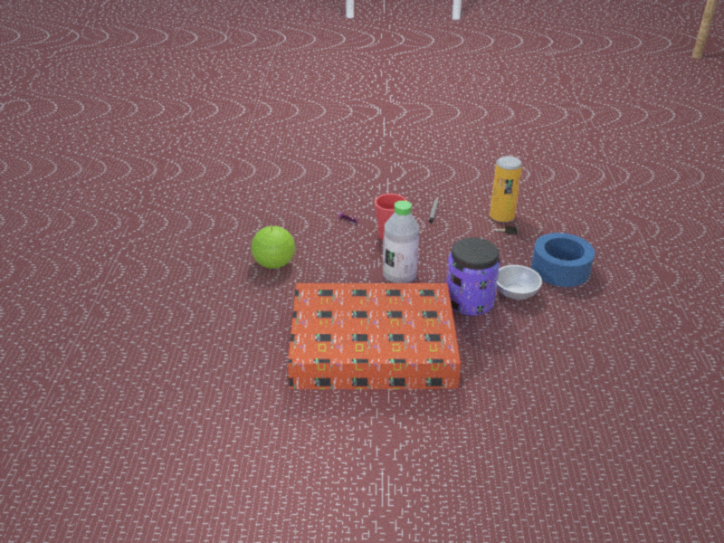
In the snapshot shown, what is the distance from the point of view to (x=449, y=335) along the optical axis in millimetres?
1215

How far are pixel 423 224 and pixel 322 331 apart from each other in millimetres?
456

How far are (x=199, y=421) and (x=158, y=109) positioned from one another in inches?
45.78

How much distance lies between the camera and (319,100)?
82.47 inches

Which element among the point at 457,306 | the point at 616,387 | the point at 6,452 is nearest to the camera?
the point at 6,452

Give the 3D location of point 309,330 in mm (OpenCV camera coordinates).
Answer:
(-86, 97, 1222)

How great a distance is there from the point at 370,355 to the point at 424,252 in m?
0.386

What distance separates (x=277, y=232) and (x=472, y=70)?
1.136m

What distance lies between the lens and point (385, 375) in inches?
46.28

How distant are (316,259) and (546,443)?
1.938 ft

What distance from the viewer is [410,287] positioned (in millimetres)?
1317

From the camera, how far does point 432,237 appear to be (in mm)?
1545

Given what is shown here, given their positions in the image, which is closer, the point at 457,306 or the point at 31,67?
the point at 457,306

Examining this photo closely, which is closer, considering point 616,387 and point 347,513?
point 347,513

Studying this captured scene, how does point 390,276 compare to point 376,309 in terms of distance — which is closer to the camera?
point 376,309

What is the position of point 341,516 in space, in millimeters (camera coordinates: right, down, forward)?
(-27, 328, 1003)

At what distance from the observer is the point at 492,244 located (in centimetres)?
131.9

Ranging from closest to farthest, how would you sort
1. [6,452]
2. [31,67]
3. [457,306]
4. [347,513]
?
[347,513] < [6,452] < [457,306] < [31,67]

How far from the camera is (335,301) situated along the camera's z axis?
1283 millimetres

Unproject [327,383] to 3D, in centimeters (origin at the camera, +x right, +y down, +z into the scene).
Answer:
(-5.5, 17.7, 118.5)

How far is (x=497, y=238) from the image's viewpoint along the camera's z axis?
1.544m

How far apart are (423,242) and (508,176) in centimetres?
21.6

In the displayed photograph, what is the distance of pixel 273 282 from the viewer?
141.8 cm
